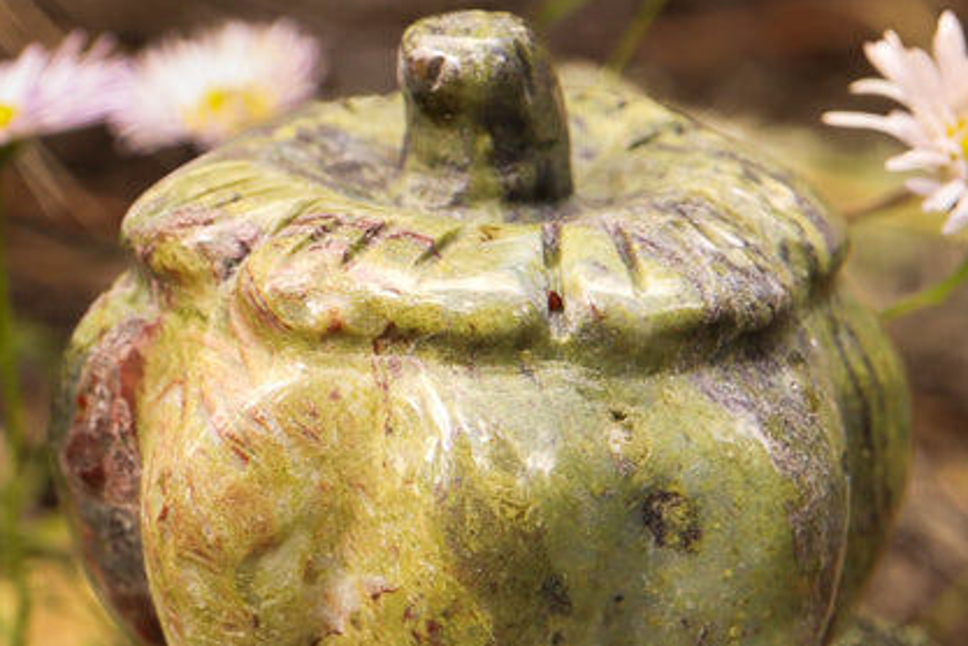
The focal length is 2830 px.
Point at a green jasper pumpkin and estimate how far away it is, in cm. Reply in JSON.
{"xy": [481, 431], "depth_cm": 16.9}
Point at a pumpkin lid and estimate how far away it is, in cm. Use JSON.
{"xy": [495, 207], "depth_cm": 18.2}
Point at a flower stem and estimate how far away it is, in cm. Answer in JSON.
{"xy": [15, 456], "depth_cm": 20.0}
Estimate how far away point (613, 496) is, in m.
0.17
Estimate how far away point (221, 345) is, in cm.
17.6
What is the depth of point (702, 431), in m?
0.17
